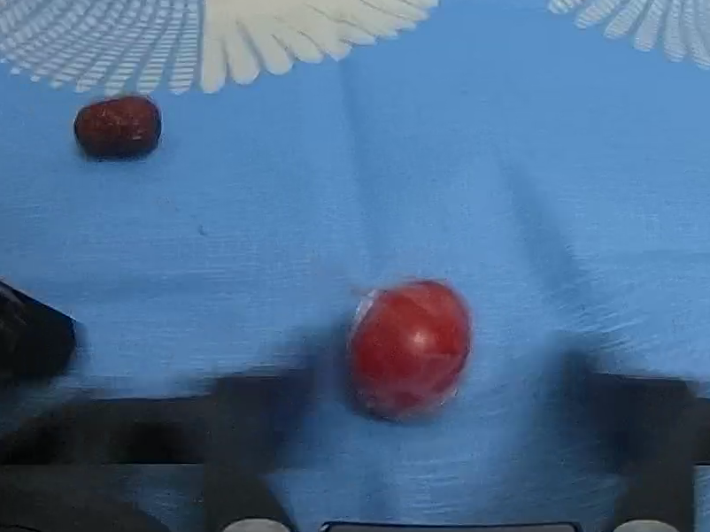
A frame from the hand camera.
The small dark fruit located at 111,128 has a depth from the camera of 0.203 meters.
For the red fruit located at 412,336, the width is 0.027 meters.
